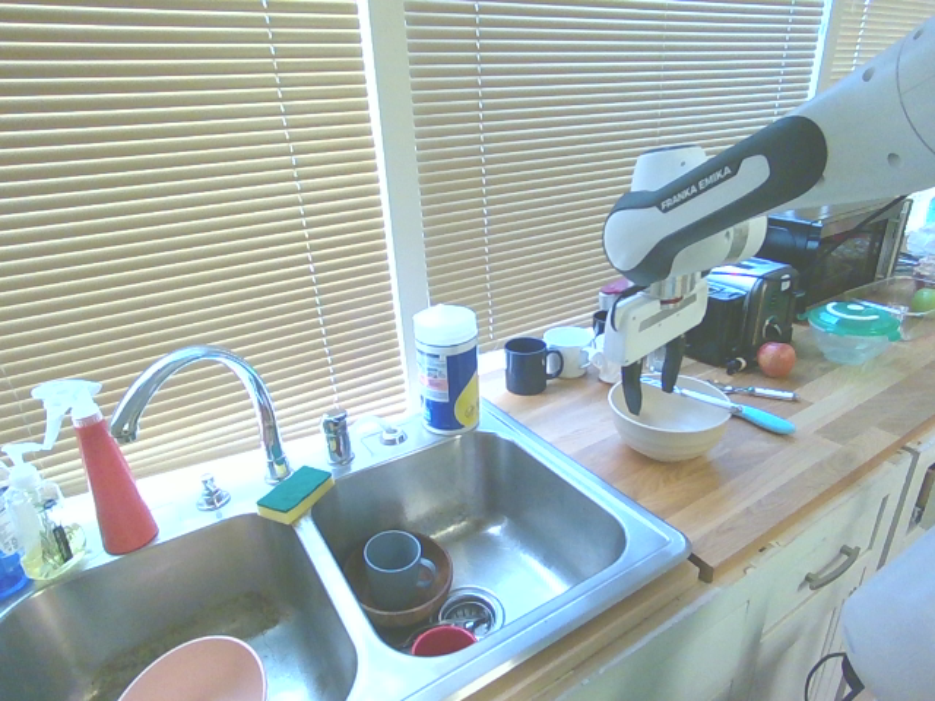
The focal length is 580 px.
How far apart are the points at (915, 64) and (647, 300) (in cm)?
37.6
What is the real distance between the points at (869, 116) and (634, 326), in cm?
35.0
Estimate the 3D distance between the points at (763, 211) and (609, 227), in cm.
16.3
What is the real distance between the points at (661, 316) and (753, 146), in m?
0.321
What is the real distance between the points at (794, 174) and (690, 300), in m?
0.369
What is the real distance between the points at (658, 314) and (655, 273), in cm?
17.3
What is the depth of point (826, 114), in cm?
42.6
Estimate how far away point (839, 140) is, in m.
0.421
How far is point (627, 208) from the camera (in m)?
0.592
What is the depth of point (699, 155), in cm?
65.6
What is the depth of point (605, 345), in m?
0.735
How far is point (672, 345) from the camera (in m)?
0.826
